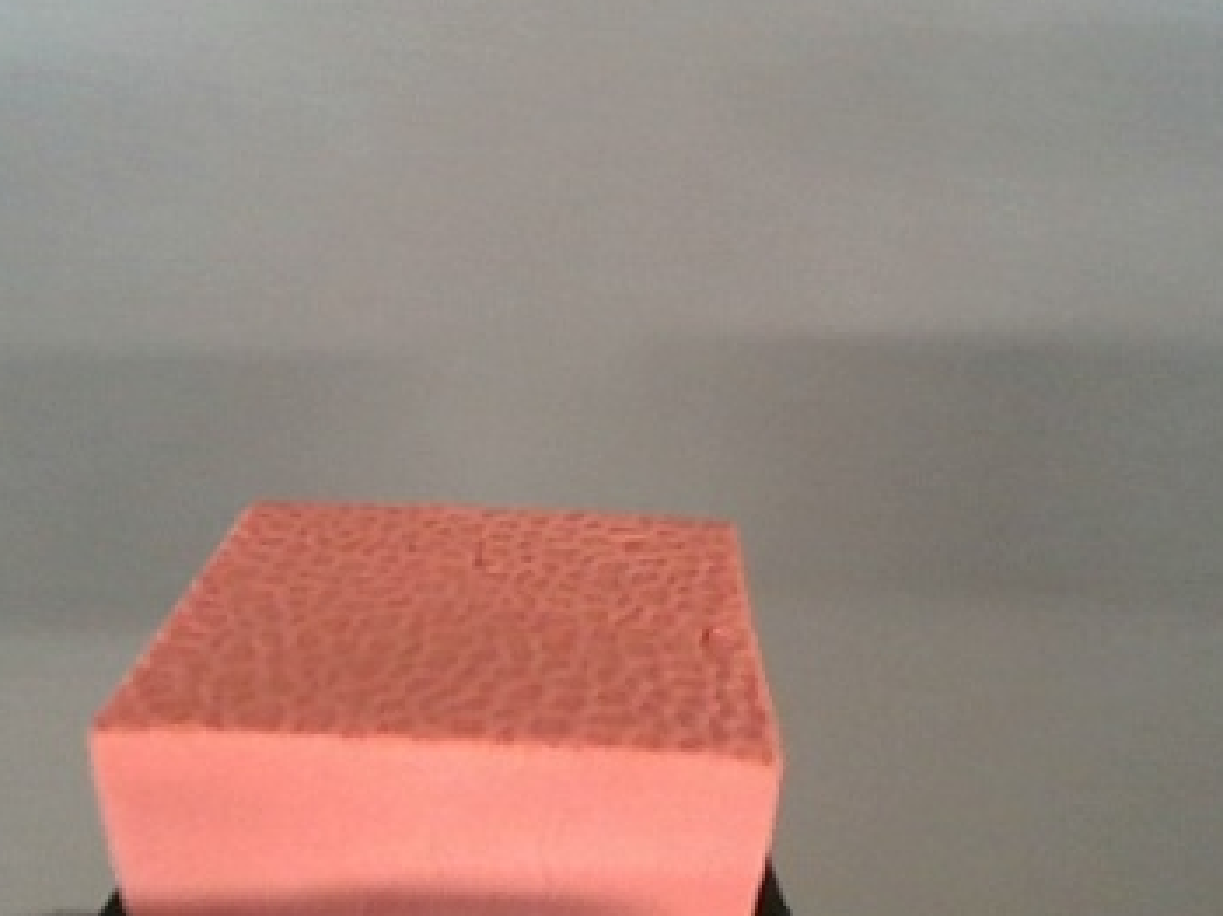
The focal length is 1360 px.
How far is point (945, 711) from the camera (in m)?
0.338
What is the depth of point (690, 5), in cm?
29.7
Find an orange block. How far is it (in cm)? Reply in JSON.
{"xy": [438, 767], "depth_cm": 11.6}
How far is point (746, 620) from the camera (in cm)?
14.1
